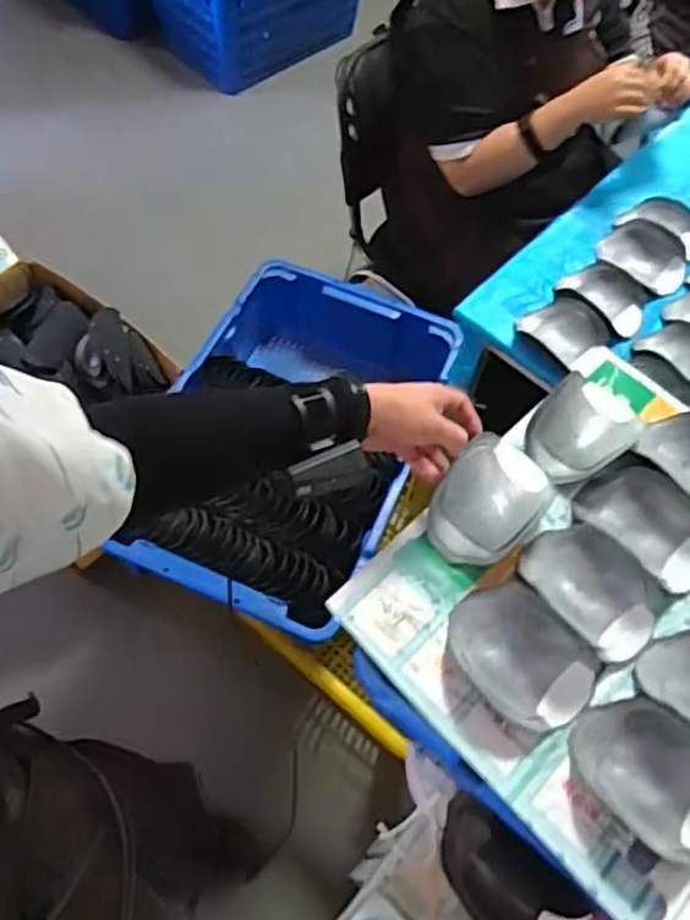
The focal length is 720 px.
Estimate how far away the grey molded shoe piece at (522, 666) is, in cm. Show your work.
Edges: (462, 599), (578, 714)
Real size: about 15.2 cm
Apparent size = sqrt((578 - 462)^2 + (714 - 599)^2) = 163 px
Depth = focal length * real size / apparent size = 720 * 15.2 / 163 = 67.1 cm
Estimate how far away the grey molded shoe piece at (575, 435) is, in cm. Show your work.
Edges: (546, 475), (624, 398)
Real size: about 12.0 cm
Apparent size = sqrt((624 - 546)^2 + (475 - 398)^2) = 110 px
Depth = focal length * real size / apparent size = 720 * 12.0 / 110 = 78.5 cm
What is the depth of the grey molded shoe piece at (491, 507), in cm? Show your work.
Edges: (526, 455), (439, 554)
Real size: about 13.6 cm
Apparent size = sqrt((526 - 439)^2 + (554 - 455)^2) = 132 px
Depth = focal length * real size / apparent size = 720 * 13.6 / 132 = 74.2 cm
